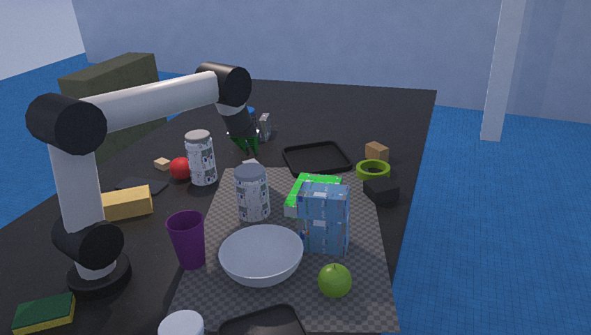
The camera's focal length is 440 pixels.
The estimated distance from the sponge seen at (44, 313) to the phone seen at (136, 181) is 53.4cm.
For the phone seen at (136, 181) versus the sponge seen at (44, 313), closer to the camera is the sponge.
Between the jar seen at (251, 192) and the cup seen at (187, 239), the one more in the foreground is the cup.
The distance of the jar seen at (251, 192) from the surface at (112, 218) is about 38.8cm.
